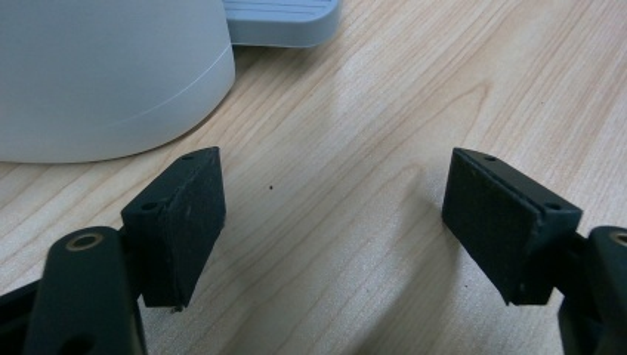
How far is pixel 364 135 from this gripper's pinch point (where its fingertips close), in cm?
2.0

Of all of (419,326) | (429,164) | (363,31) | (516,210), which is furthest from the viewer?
(363,31)

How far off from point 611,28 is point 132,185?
210 millimetres

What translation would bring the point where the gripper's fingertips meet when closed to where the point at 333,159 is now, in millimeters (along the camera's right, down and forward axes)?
(-3, -9, 2)

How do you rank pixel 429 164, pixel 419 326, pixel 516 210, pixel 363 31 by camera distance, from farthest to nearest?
pixel 363 31, pixel 429 164, pixel 419 326, pixel 516 210

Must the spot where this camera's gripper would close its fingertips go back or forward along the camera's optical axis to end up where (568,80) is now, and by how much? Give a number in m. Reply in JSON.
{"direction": "forward", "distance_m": 0.019}

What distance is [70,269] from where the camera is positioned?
2.14 inches

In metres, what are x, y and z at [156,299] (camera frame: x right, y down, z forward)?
(-0.034, 0.026, 0.068)

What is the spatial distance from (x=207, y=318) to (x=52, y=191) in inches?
2.72

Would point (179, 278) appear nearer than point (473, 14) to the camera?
Yes

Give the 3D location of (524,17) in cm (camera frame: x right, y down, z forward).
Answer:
(9.7, -7.4, 14.7)

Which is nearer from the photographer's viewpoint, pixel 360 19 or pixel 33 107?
pixel 33 107

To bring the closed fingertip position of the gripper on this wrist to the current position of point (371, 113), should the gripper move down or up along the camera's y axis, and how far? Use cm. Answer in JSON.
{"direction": "up", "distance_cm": 2.6}

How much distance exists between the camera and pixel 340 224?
0.338 ft

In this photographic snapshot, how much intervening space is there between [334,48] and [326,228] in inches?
3.11

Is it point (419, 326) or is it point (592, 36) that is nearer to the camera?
point (419, 326)

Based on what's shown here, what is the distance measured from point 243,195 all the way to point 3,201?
78 millimetres

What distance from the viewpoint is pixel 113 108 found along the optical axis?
89 millimetres

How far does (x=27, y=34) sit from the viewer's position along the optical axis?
0.223ft

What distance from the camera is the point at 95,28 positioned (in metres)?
0.072

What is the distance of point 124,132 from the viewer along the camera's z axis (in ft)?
0.320

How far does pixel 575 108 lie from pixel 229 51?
0.132 m

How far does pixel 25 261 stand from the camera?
9.7cm

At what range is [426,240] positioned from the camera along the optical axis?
0.332 feet

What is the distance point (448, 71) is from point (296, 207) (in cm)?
8.5

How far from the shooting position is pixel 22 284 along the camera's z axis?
94 mm

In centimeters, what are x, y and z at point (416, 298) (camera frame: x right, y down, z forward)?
(3.0, 3.5, 9.4)
